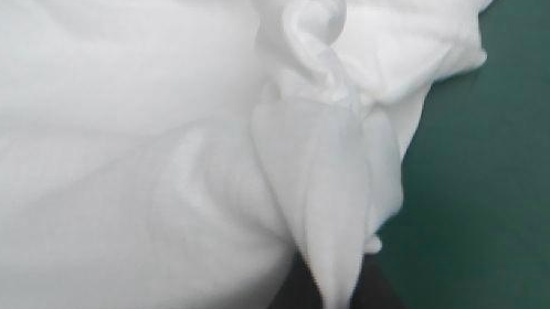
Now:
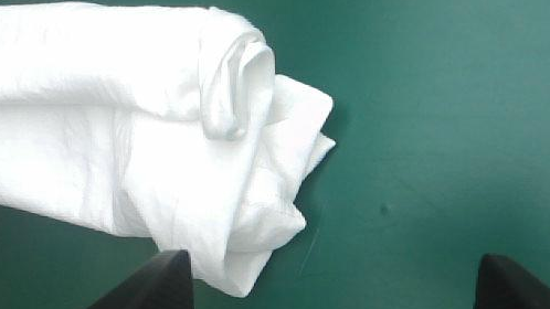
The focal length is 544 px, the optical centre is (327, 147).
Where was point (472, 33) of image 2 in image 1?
out of view
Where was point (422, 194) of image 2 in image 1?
out of view
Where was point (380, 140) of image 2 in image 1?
out of view
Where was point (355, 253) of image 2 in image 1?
[526, 105]
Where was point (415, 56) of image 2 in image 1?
out of view
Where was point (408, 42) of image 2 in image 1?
out of view
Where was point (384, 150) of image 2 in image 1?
out of view
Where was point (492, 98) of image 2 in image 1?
out of view
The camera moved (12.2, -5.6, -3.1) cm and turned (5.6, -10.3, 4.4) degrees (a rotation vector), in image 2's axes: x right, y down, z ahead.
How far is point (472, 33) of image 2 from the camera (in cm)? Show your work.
Match in image 1: out of view, so can't triangulate
Estimated depth ≈ 25.8 cm
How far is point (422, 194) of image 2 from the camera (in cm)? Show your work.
Match in image 1: out of view, so can't triangulate
Estimated depth ≈ 25.8 cm
